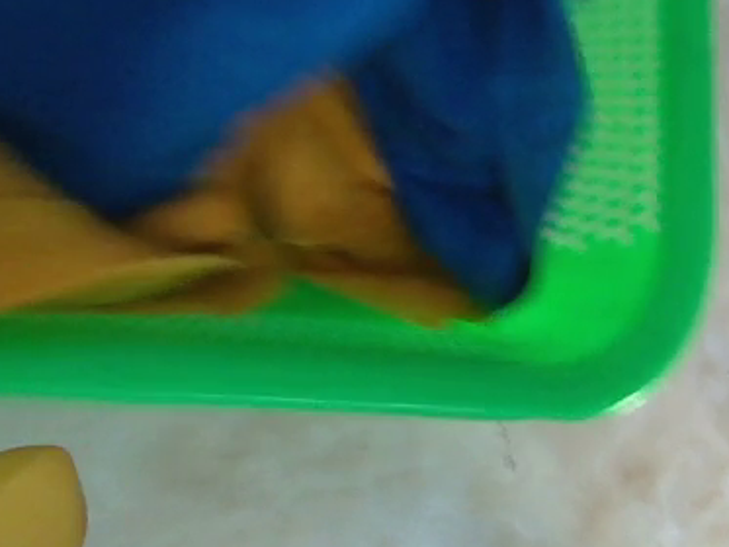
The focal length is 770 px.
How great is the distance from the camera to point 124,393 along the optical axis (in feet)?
0.634

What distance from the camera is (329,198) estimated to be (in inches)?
11.30

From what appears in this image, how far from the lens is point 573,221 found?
297 mm

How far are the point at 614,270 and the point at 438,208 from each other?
2.70 inches

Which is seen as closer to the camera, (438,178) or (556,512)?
(438,178)

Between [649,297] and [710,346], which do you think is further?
[710,346]

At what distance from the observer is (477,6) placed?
10.20 inches

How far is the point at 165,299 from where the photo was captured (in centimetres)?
23.5

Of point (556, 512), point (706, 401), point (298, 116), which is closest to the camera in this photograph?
point (298, 116)

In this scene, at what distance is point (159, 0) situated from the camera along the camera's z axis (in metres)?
0.178

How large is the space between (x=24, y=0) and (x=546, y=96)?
15.7 cm

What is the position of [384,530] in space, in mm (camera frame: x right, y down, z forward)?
(8, 100, 308)

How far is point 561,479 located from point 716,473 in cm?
9.0

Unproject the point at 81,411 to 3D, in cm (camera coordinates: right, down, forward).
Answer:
(-9.5, 4.6, 27.8)

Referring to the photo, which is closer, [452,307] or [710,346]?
[452,307]

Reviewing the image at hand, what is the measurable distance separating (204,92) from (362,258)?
0.114 m

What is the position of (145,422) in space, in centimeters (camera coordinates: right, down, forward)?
(-7.5, 5.2, 28.4)

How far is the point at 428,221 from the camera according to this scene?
0.287 meters

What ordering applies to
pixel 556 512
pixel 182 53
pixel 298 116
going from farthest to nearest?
pixel 556 512 > pixel 298 116 > pixel 182 53

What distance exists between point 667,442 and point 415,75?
0.716ft

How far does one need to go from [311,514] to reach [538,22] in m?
0.198

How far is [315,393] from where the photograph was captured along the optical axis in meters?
0.207

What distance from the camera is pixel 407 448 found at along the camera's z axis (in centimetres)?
31.5
